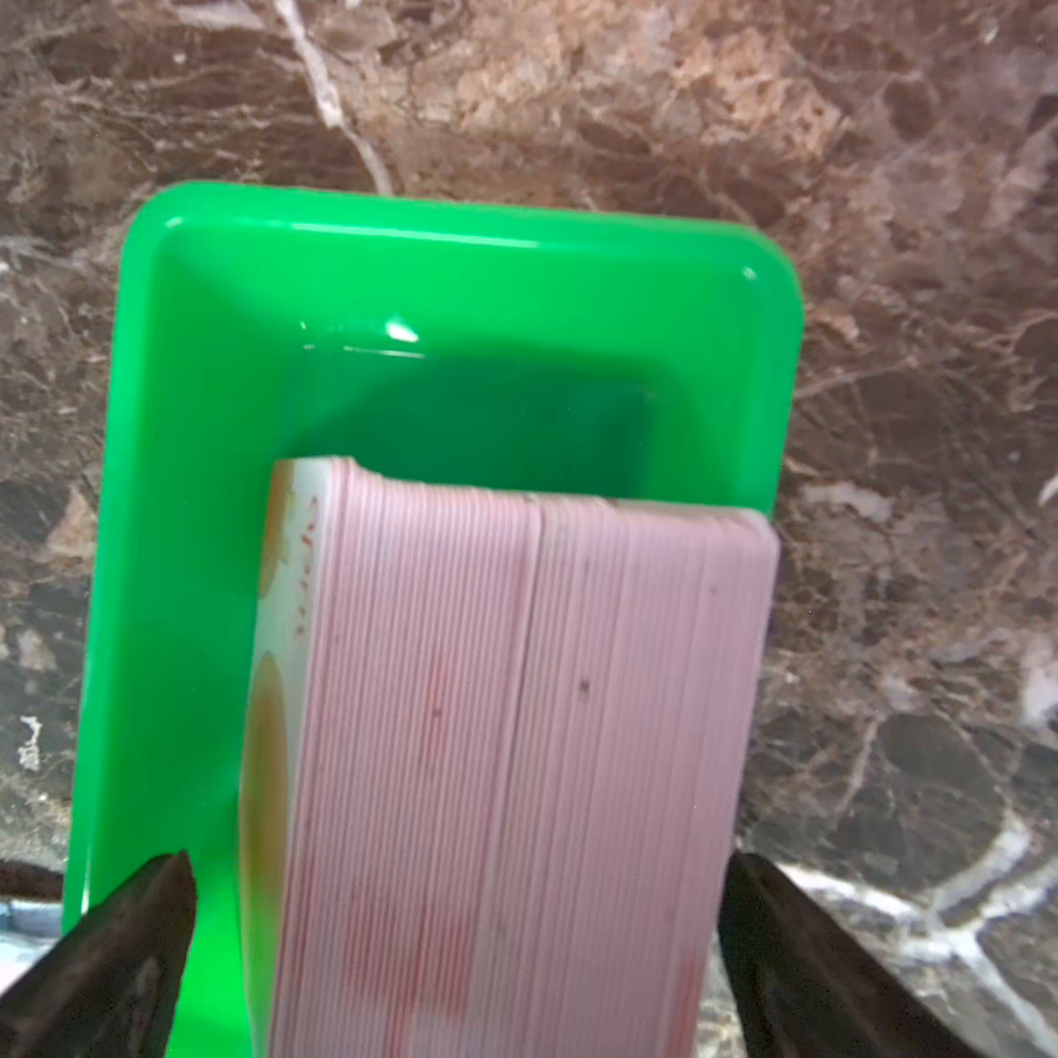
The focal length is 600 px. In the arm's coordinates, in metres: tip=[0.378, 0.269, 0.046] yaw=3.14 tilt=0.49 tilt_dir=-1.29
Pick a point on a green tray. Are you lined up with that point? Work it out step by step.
Green tray: at (495, 346)
Where the gripper would land: (452, 883)
Gap right in the image ≈ 0.005 m
Gap up in the image ≈ 0.086 m
Image right, in the arm's axes = (cos(yaw), sin(yaw)) = (cos(3.14), sin(3.14)) = (-1.000, 0.002)
Image up, in the arm's axes = (-sin(yaw), cos(yaw)) = (-0.002, -1.000)
Move = gap right · image right + gap up · image up = 0.005 · (-1.000, 0.002) + 0.086 · (-0.002, -1.000) = (-0.005, -0.086) m
Target = tip + move = (0.378, 0.269) + (-0.005, -0.086) = (0.373, 0.183) m
Distance to move = √((-0.005)² + (-0.086)²) = 0.086 m
Lined up (within 0.02 m)? 0.086 ≥ 0.02, so no
